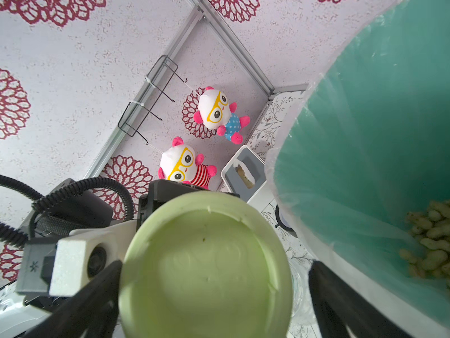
Depth to the teal bin at (373,146), please. I need it in centimeters. Digits only.
=> 22.2
For a straight-on approach to the teal bin at (373,146), what lateral and vertical repositioning does the gripper need first (centimeters)?
=> 18.2 right, 0.8 up
